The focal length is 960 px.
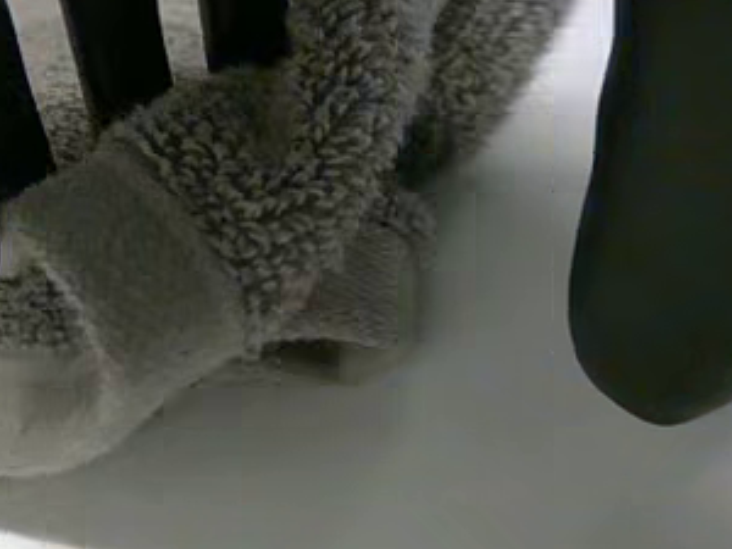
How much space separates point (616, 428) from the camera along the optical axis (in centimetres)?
29.8

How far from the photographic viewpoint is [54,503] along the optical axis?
1.105 ft

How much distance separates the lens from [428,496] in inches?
11.78

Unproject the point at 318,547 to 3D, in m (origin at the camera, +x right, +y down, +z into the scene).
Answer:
(-0.015, 0.086, 0.297)

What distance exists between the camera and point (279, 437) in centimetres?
33.0

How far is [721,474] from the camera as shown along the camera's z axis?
0.919ft

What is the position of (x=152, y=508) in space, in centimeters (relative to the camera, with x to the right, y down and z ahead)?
(-7.4, 8.2, 32.4)

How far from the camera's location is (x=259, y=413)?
1.113 ft

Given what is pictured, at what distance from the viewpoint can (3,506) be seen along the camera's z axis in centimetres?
34.2

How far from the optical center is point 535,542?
0.28m

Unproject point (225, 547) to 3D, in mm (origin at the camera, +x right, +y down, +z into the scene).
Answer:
(-46, 89, 306)

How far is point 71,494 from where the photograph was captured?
0.34 m
